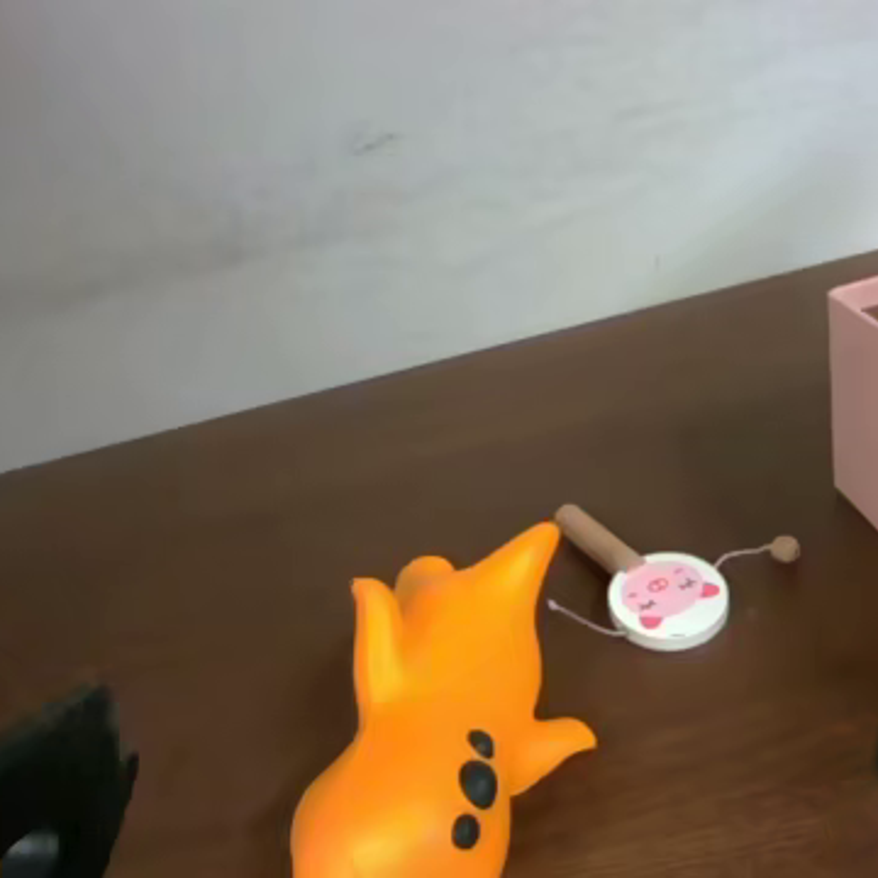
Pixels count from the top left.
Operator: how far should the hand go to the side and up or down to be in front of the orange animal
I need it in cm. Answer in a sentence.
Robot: Shift 2.9 centimetres left and 10.9 centimetres down.
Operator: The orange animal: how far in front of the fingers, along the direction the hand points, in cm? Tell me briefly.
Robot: Looks like 7.6 centimetres.
